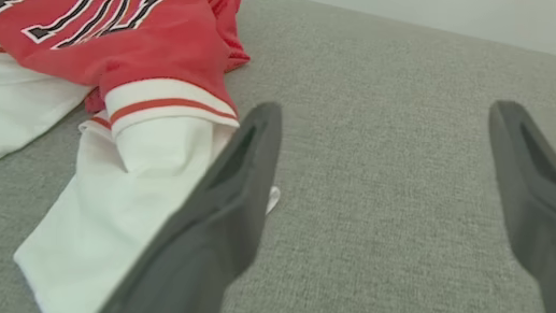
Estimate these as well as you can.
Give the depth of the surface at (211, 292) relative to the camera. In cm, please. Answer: Approx. 8.1 centimeters.
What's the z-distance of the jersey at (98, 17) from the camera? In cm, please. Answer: Approx. 29.9 centimeters.
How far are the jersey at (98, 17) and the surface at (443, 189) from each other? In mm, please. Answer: Approx. 207 millimeters.
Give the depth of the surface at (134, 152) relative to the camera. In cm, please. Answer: Approx. 21.4 centimeters.
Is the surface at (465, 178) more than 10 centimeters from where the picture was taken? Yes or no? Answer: Yes.
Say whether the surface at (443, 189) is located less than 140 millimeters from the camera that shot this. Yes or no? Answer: No.
